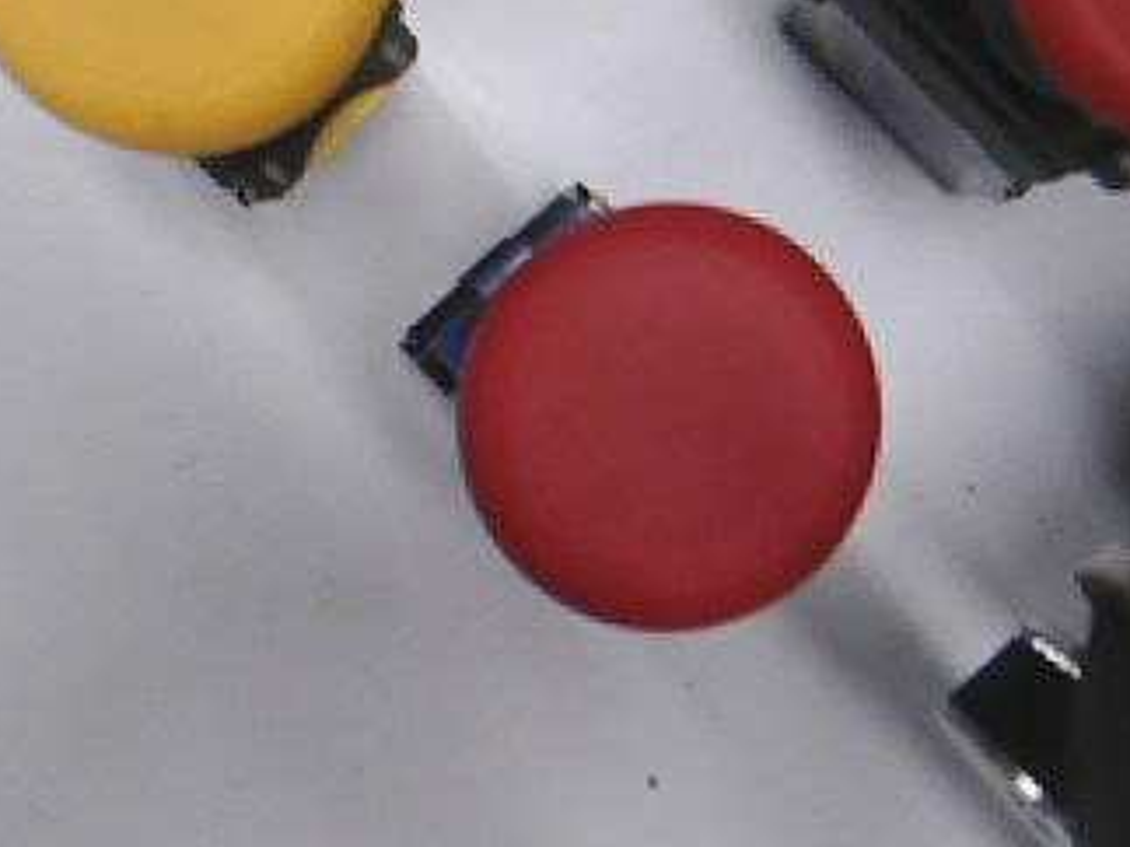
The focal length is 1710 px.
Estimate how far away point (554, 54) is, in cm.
22.3
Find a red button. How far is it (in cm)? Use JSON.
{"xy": [666, 386], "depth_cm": 15.1}
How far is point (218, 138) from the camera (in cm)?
14.9
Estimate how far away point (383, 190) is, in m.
0.222
